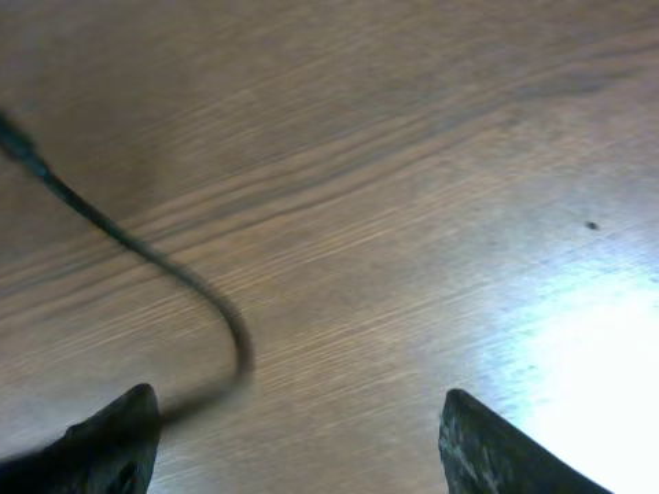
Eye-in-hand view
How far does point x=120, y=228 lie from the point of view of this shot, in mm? Looks like 241 mm.
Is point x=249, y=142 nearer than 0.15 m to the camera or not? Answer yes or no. no
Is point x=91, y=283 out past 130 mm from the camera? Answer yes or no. yes
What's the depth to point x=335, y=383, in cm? Approximately 24.8 cm.
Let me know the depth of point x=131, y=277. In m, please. Depth: 0.243 m.
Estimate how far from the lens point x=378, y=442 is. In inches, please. About 9.9 in from the camera.
